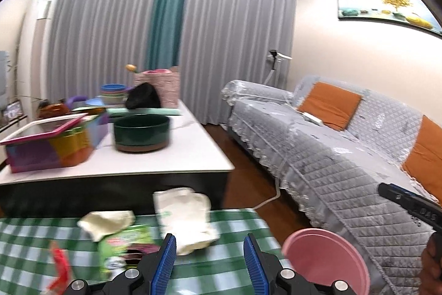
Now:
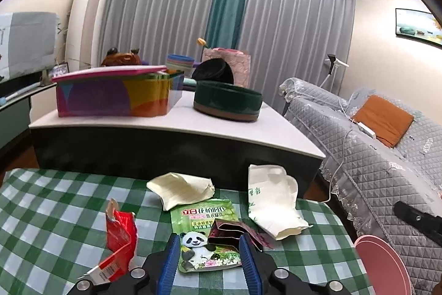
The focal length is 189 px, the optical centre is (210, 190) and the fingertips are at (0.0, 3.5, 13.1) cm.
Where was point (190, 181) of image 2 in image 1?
[108, 216]
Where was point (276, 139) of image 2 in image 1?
[180, 162]
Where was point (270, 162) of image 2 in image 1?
[176, 185]
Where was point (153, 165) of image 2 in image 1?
[89, 203]
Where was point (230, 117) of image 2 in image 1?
[142, 151]
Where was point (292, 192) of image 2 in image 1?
[203, 207]
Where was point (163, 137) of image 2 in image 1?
[85, 182]
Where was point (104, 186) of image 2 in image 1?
[53, 227]
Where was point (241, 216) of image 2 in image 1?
[154, 237]
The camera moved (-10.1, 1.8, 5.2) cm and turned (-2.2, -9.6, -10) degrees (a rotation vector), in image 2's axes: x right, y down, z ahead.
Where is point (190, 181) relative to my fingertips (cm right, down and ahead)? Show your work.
Match in image 1: (108, 216)
Lens distortion: too large to triangulate
Depth ~ 26.0 cm
Right of the camera = (x - centre x) * depth / focal length = (190 - 210) * 26.0 / 189 = -2.8 cm
Down from the camera = (y - centre y) * depth / focal length = (181 - 190) * 26.0 / 189 = -1.2 cm
Offset = (right, down, depth) - fingertips = (-2.8, -1.2, 26.0) - (0.0, 3.5, 13.1) = (-2.8, -4.7, 12.9) cm
Would the fingertips close on that exact spot? no
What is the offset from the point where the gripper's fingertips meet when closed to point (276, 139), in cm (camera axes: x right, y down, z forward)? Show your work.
Match in image 1: (180, 162)
Lens distortion: too large to triangulate
Depth ~ 30.3 cm
Right of the camera ~ 11.3 cm
Down from the camera ~ -8.9 cm
Offset = (right, down, depth) - fingertips = (11.3, -8.9, 30.3) - (0.0, 3.5, 13.1) = (11.3, -12.4, 17.2) cm
Would the fingertips close on that exact spot? no
